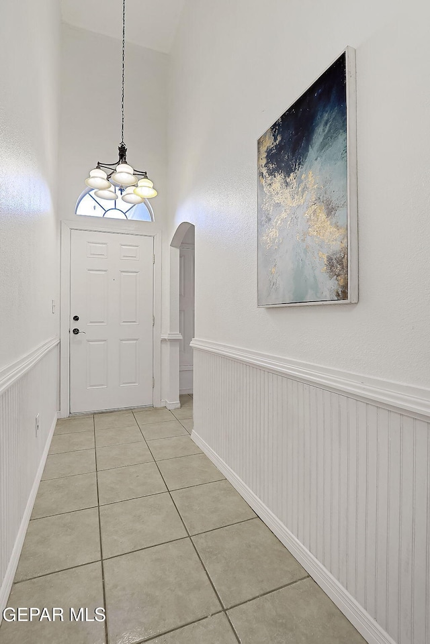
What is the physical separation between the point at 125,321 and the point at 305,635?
10.4 feet

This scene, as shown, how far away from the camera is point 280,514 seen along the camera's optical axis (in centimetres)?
162

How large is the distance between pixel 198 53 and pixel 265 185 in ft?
6.53

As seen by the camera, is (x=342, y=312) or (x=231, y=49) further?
(x=231, y=49)

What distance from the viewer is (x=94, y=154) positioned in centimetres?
362

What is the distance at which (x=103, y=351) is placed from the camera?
3.71 metres

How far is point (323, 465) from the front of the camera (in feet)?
4.38

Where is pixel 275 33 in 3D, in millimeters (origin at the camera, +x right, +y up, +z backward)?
(309, 1470, -1679)

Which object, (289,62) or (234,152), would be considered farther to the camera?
(234,152)

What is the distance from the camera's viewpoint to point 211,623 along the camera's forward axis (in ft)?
3.88

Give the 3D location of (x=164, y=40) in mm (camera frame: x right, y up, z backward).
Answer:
(-564, 3174, -3719)

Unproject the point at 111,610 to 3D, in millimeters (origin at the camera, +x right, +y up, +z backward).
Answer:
(-382, -1073, -1225)

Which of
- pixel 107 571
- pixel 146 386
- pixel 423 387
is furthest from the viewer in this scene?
pixel 146 386

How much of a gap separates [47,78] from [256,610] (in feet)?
11.3

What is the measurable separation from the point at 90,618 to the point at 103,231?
3.34 metres

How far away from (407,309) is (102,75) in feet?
13.8

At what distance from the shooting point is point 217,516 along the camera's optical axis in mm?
1791

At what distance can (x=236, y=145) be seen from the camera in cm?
214

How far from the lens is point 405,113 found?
1011 millimetres

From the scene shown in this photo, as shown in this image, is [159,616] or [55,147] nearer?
[159,616]

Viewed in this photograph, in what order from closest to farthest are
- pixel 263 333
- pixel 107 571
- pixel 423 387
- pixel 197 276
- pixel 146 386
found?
1. pixel 423 387
2. pixel 107 571
3. pixel 263 333
4. pixel 197 276
5. pixel 146 386

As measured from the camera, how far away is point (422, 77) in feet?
3.15

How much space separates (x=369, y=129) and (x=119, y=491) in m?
2.24
